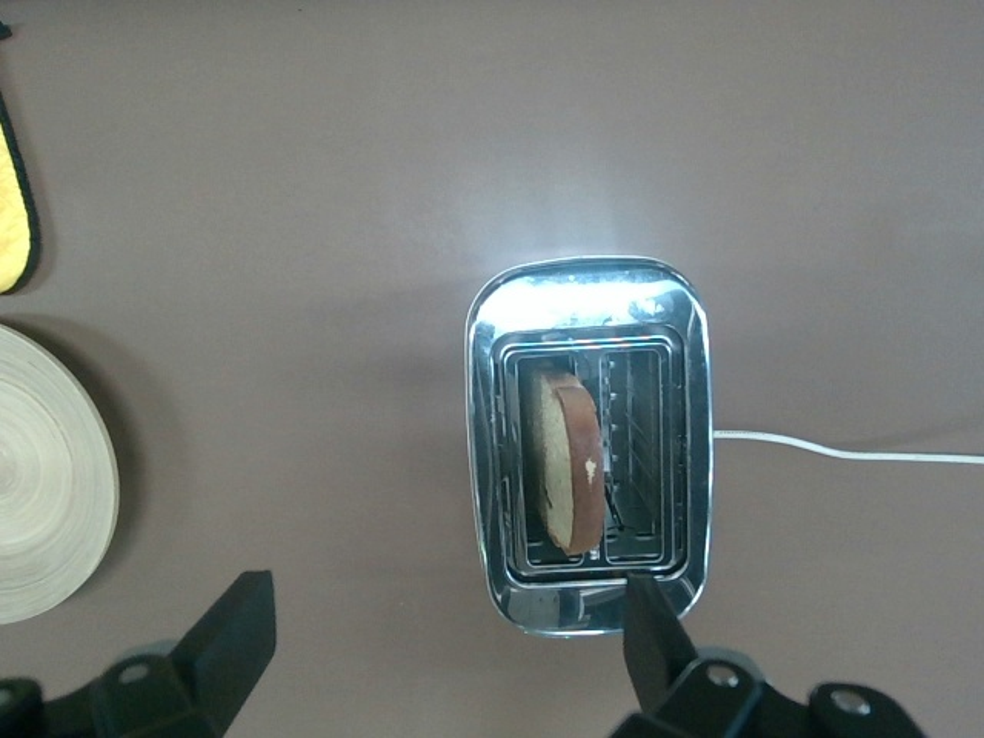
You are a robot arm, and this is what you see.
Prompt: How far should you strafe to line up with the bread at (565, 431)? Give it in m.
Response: Approximately 0.051 m to the right.

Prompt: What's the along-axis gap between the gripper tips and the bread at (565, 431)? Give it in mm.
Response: I'd say 170 mm.

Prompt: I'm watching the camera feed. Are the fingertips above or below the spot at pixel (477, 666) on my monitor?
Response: In the photo, the fingertips are above the spot at pixel (477, 666).

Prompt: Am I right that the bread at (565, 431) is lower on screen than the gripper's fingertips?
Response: No.

